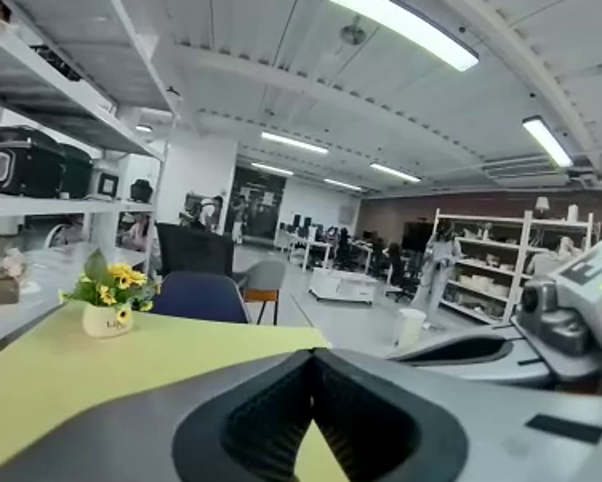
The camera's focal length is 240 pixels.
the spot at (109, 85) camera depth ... 4.4 ft
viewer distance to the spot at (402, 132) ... 10.3 ft
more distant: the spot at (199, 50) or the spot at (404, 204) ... The spot at (404, 204)
